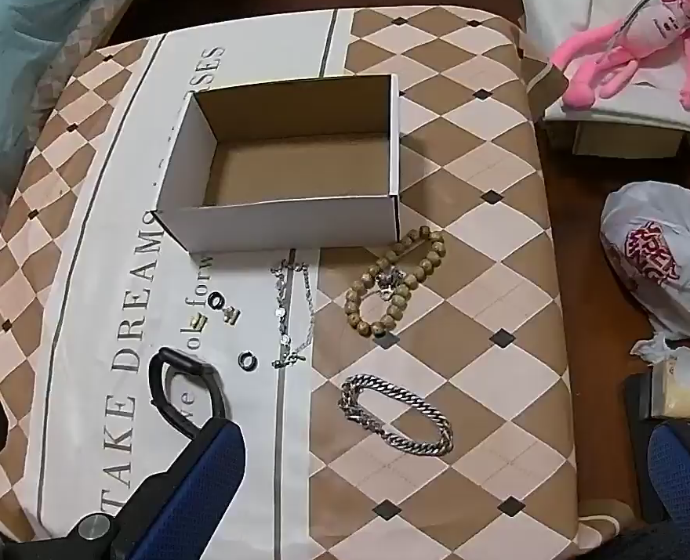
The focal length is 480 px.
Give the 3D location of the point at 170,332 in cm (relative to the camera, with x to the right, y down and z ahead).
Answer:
(-14.2, 4.1, 37.2)

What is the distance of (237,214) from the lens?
33.6cm

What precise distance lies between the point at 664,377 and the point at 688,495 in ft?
2.326

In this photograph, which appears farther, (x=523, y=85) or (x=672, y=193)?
(x=672, y=193)

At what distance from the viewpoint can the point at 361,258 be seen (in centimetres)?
37.4

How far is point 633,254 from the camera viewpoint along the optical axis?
64.8 cm

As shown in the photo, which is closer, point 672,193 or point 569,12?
point 672,193

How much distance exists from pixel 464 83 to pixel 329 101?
14.2cm

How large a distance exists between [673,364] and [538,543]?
1.698ft

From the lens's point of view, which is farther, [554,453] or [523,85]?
[523,85]

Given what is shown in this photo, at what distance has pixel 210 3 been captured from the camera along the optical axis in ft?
4.266

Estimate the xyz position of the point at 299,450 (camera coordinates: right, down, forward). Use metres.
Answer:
(-0.035, 0.118, 0.323)

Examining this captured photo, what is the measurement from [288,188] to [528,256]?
206 millimetres

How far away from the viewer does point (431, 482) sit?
301mm

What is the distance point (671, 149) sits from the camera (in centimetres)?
75.7

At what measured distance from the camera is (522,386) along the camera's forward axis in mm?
316

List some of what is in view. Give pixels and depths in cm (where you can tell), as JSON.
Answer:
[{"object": "silver chain bracelet", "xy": [400, 426]}, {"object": "wooden bead bracelet", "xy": [396, 285]}, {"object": "white plastic bag", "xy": [674, 261], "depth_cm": 59.3}, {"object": "open cardboard box", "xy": [286, 222], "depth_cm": 34.5}, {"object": "thin silver necklace", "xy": [294, 312]}, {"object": "black wristband", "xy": [186, 379], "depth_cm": 35.5}]

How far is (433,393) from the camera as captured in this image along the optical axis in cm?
32.5
